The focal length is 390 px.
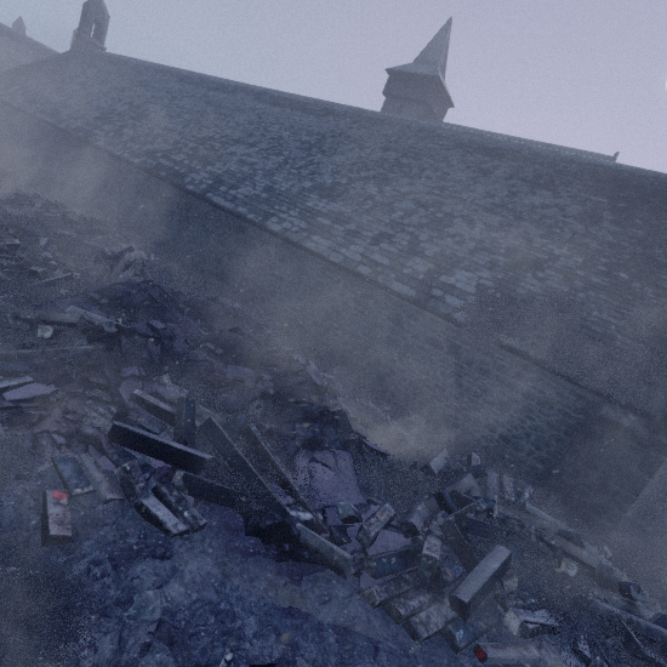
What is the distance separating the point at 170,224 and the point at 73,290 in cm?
777

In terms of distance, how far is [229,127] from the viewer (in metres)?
18.4

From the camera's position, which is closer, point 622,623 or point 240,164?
point 622,623

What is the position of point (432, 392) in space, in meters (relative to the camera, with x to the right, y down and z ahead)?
(2.54, 1.50, 10.29)

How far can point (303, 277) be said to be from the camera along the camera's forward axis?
12.3 meters

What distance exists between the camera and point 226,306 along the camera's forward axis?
10509 millimetres

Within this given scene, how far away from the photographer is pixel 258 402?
7281 mm

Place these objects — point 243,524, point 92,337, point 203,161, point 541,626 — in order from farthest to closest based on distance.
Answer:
point 203,161 > point 92,337 > point 541,626 > point 243,524

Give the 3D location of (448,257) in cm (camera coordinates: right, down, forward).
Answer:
(323, -218, 1114)

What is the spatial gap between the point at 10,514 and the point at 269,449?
3.08m

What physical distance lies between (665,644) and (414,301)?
7228 mm

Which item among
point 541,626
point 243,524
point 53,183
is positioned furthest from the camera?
point 53,183

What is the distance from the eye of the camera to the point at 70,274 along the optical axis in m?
8.93

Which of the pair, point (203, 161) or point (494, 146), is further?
point (203, 161)

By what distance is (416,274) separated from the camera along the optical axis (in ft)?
35.5

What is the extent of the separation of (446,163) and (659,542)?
1247 cm

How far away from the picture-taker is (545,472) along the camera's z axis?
9058mm

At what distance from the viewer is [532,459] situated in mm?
9170

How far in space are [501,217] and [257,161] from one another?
9704 millimetres

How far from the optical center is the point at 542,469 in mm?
9077

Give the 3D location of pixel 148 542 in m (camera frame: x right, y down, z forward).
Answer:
(-2.03, 2.27, 4.23)

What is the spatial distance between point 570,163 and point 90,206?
68.8ft

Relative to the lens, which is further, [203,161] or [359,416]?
[203,161]
